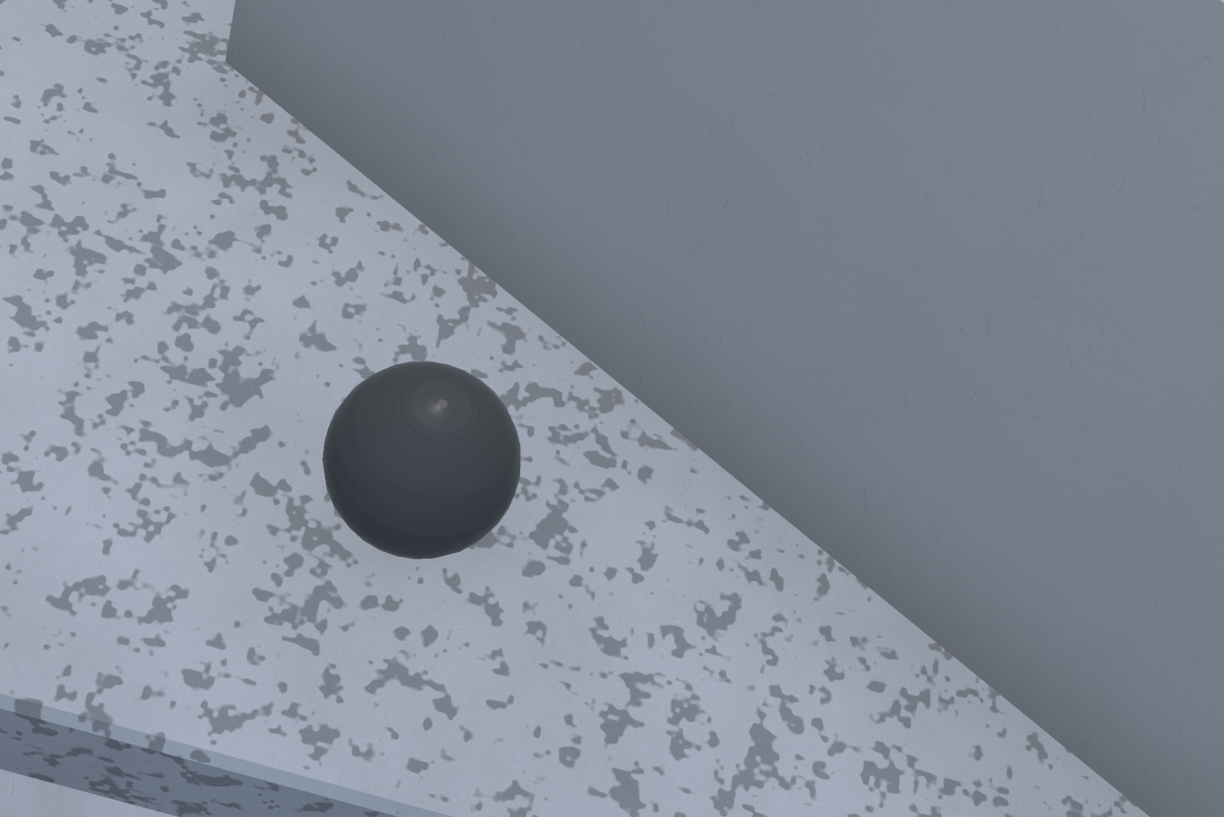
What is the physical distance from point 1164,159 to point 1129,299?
0.03 metres

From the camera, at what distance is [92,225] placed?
17.35 inches

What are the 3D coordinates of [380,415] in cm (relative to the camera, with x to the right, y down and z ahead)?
(-4.5, 0.1, 38.8)

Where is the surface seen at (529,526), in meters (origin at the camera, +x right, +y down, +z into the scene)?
(-0.018, 0.025, 0.426)

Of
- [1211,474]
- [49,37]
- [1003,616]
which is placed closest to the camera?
[1211,474]

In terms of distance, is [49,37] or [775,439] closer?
[775,439]

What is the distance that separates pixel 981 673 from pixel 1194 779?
49 mm

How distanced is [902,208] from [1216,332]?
6.2 cm

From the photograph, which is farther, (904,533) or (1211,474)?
(904,533)

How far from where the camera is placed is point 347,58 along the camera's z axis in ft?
1.48

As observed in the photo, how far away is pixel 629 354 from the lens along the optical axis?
0.45m

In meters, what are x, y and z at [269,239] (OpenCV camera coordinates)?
(-0.077, -0.038, 0.452)

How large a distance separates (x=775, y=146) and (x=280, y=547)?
0.420 feet

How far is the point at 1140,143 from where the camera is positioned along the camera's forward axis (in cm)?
33.5

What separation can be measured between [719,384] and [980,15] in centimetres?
11.9

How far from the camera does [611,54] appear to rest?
39.9 centimetres

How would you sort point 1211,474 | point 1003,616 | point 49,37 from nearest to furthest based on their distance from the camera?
point 1211,474, point 1003,616, point 49,37

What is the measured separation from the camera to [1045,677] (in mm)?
423

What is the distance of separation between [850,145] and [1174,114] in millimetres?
66

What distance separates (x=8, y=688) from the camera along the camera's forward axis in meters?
0.37

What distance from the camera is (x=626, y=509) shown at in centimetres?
43.6

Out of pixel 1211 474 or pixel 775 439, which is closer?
pixel 1211 474

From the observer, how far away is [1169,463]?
36.9 centimetres
